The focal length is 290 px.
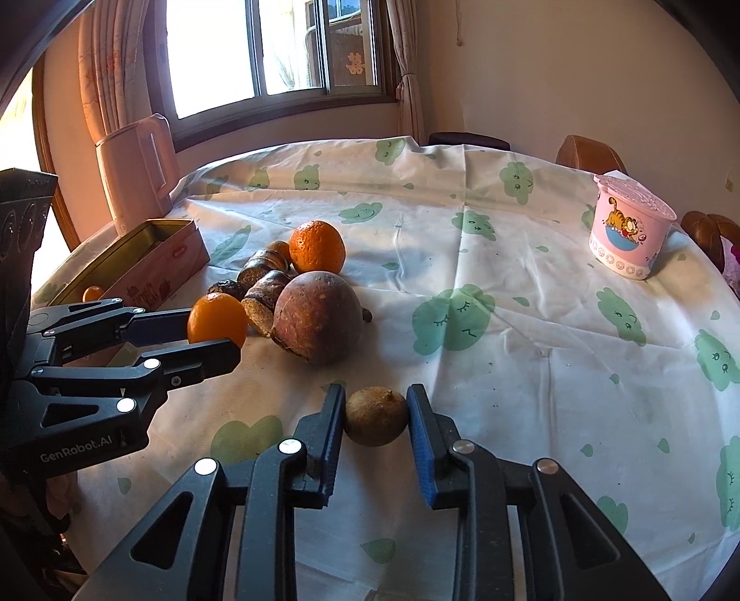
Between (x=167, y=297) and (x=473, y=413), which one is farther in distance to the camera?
(x=167, y=297)

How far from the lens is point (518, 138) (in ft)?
5.57

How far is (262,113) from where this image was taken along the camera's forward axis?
42.40 inches

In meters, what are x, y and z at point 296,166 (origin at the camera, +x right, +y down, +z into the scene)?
(-0.114, -0.227, 0.368)

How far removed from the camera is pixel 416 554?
0.08m

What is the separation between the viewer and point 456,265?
21.1 centimetres

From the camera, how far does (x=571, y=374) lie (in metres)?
0.14

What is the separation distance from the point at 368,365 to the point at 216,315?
86 millimetres

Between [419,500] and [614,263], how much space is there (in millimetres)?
280

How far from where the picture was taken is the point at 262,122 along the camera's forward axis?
110.8cm

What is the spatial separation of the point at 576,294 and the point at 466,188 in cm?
18.8

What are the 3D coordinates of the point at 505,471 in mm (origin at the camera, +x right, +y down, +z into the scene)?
(39, 45, 68)

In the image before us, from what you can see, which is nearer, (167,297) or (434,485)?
(434,485)

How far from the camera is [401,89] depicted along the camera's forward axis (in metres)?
1.67

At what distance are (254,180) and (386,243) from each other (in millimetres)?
295

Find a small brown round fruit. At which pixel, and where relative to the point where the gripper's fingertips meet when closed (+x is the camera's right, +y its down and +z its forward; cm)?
(376,417), offset (0.0, 0.0, -2.9)

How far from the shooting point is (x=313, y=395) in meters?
0.14

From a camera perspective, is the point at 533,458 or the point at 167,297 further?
the point at 167,297

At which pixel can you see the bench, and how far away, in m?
(532, 370), 0.142 m
